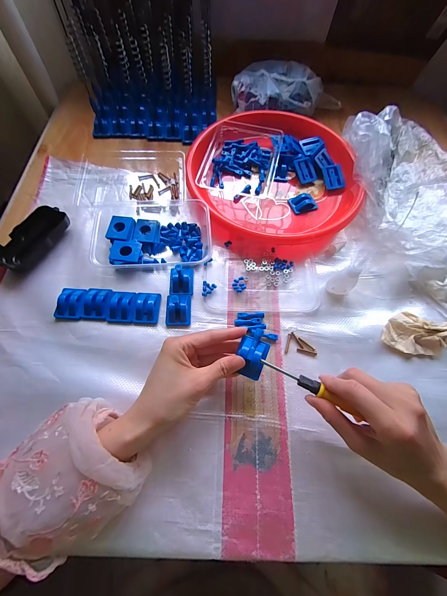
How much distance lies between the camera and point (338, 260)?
397mm

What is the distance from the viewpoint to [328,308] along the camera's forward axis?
36.0 centimetres

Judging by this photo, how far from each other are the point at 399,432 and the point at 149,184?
18.99 inches

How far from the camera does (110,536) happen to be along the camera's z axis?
0.25 metres

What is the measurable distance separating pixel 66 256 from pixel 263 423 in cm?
36.9

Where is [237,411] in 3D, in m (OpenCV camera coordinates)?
(0.017, 0.138, 0.299)

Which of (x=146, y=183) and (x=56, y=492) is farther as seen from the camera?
(x=146, y=183)

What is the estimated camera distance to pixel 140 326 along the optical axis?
0.34 m

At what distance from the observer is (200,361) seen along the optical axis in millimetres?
296

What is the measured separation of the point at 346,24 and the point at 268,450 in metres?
0.80

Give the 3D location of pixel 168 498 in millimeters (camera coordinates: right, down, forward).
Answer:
(-58, 212, 262)

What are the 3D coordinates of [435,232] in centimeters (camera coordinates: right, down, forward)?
(31.1, -9.7, 36.4)

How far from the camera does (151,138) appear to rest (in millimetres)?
498

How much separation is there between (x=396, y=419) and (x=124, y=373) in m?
0.29

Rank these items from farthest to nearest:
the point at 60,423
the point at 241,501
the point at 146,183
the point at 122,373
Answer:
1. the point at 146,183
2. the point at 122,373
3. the point at 241,501
4. the point at 60,423

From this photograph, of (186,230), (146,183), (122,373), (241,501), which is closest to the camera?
(241,501)

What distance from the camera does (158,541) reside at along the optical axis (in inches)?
9.84

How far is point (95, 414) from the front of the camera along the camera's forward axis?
0.24 meters

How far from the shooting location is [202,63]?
0.47m

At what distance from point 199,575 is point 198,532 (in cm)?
18.9

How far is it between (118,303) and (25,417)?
164mm

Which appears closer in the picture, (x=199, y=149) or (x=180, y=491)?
(x=180, y=491)

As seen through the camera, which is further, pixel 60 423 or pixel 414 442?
pixel 60 423
